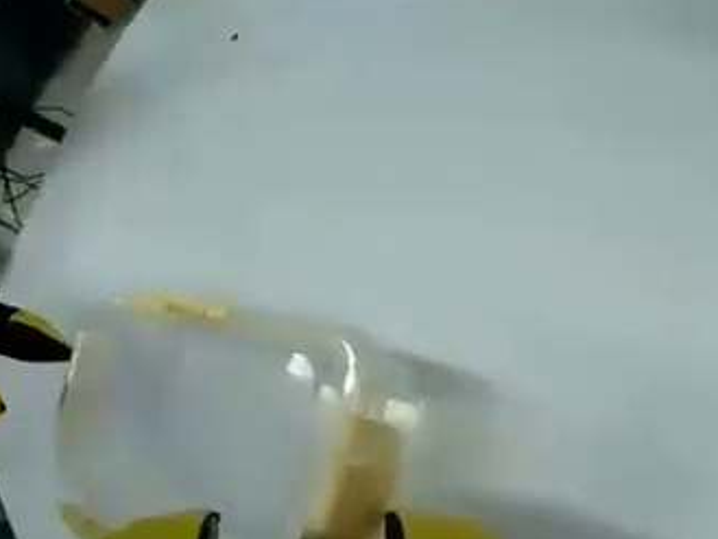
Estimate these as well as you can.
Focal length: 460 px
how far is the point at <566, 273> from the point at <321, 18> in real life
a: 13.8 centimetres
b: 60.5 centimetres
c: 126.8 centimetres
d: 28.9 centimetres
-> d
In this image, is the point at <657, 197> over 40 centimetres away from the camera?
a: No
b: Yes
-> a
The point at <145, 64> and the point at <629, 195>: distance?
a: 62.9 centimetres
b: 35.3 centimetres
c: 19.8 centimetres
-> a
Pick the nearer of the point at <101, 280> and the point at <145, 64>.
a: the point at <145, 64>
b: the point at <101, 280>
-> b
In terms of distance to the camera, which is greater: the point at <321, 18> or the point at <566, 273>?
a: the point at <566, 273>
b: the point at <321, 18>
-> b
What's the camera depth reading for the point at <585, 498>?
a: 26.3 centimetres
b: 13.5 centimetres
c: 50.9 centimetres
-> b
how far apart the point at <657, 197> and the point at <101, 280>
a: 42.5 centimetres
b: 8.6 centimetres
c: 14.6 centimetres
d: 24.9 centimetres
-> a
